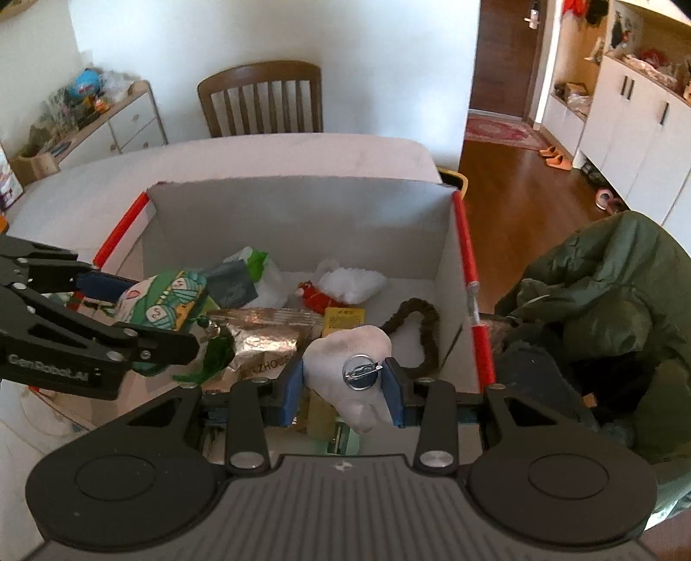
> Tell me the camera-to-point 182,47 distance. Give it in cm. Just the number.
86
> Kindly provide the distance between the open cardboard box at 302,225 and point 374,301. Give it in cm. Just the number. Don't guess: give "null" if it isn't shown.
9
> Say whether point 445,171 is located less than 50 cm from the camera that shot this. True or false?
False
